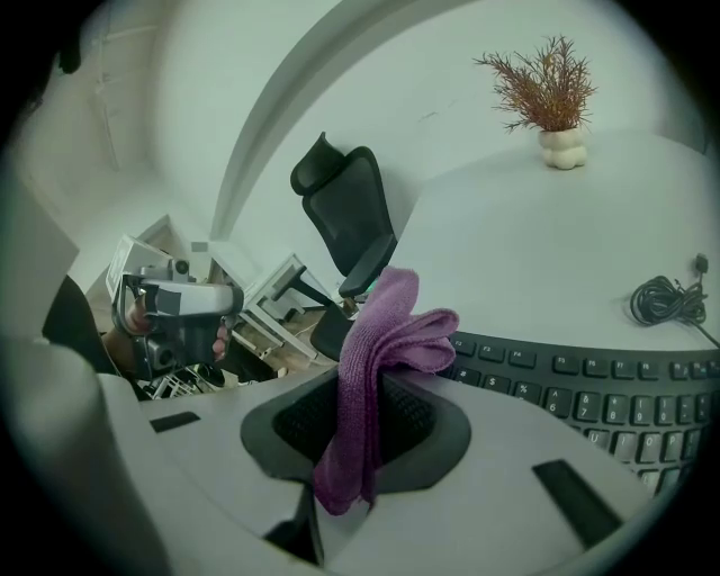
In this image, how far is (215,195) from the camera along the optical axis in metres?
1.005

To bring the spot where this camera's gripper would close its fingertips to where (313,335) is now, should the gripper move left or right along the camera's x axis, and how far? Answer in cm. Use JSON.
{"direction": "left", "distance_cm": 22.6}

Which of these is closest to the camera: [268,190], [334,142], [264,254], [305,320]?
[334,142]

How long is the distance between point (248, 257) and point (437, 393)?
2.298m

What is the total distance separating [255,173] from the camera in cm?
91.6

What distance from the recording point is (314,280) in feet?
5.114

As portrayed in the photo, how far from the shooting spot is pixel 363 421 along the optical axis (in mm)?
87

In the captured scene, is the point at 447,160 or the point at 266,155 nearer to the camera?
the point at 447,160

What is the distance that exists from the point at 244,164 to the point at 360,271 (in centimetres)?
119.6

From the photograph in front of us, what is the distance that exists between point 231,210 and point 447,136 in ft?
5.749

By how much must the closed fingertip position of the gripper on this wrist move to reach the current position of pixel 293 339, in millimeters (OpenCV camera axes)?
(-543, 386, 1218)

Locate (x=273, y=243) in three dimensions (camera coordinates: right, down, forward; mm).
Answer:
(-769, -385, 1415)

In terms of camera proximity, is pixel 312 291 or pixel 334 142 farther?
pixel 312 291

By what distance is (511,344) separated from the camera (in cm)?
8.6

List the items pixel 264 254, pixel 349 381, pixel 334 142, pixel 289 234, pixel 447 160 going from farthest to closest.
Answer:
pixel 264 254 > pixel 289 234 > pixel 334 142 > pixel 447 160 > pixel 349 381

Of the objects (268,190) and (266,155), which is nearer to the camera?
(266,155)

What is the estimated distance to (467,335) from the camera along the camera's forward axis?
111mm

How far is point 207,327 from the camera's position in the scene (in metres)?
0.135

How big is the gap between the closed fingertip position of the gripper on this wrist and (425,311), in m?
0.112

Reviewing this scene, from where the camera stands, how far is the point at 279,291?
77.9 centimetres

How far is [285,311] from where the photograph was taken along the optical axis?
2.337 m

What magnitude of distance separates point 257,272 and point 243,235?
64.3 cm

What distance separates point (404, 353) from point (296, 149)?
1.041m

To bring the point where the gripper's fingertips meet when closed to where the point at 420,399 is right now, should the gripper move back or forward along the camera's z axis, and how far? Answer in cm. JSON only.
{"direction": "back", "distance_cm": 4.2}

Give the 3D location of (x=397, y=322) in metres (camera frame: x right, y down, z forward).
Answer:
(0.023, 0.022, 0.100)

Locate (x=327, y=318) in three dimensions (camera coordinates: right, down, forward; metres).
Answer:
(-0.161, 0.167, 0.853)

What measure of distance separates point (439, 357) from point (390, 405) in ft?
0.156
